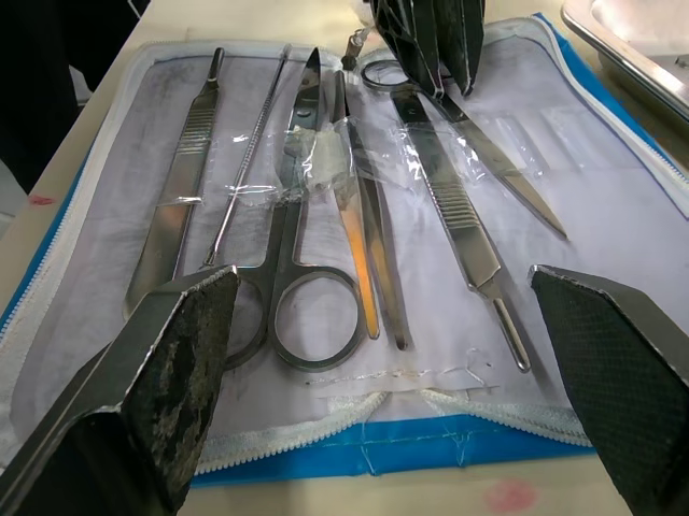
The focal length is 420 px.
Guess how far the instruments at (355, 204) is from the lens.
4.7in.
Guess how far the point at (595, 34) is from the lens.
6.6in.
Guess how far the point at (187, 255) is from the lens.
4.2in.
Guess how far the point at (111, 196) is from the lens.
4.7in.
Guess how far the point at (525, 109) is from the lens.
5.9in.
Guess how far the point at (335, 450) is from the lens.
3.2in.
